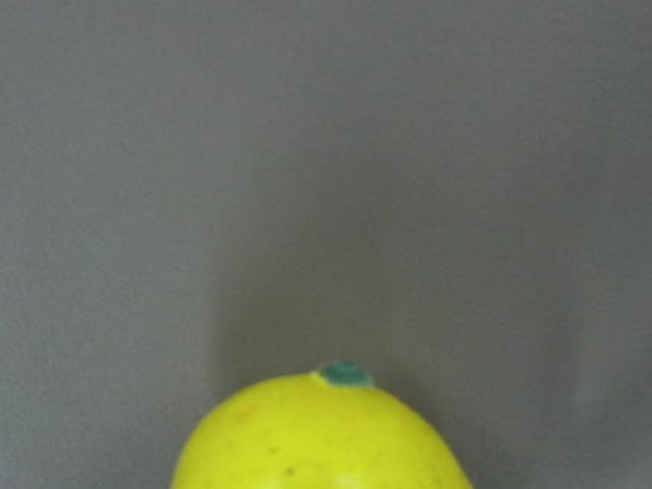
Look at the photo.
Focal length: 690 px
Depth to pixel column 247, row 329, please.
approximately 15.1 centimeters
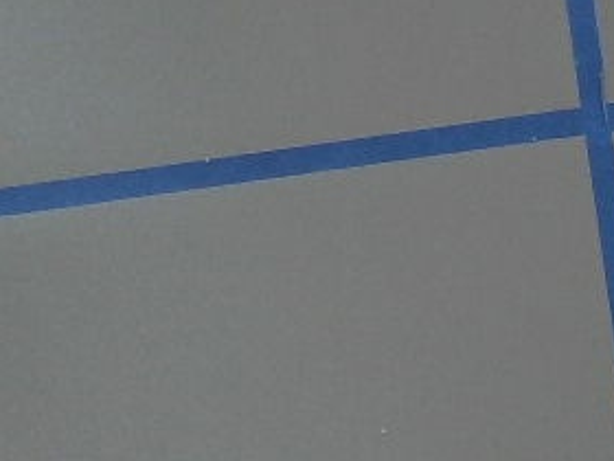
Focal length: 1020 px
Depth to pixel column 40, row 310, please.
approximately 37.1 centimeters
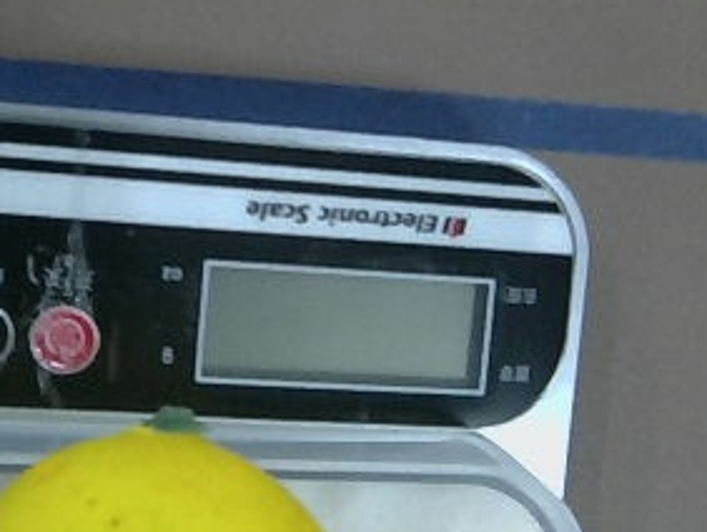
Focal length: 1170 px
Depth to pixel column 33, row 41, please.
approximately 20.7 centimeters
